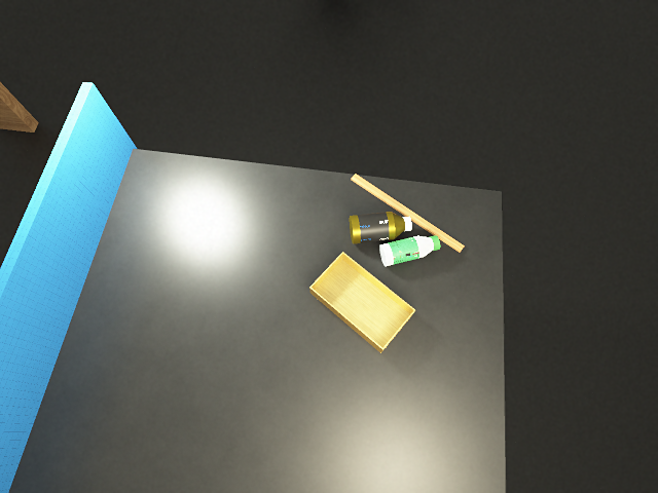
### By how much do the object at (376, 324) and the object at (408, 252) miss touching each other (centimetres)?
About 4 centimeters

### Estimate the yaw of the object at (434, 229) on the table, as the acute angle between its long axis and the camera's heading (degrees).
About 51 deg

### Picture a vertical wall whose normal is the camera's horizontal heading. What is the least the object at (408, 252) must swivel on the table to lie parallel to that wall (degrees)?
About 15 deg

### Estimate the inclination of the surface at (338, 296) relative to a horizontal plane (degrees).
About 0 deg

